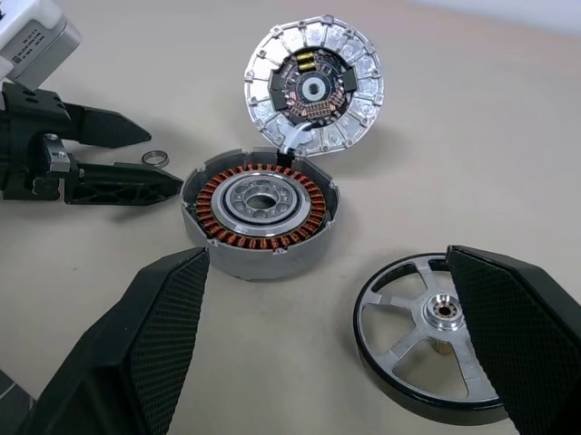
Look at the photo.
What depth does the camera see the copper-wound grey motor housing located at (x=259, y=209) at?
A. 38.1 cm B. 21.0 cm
B
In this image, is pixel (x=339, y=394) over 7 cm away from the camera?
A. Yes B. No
A
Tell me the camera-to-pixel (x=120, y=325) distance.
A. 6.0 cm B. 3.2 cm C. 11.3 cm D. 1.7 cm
A
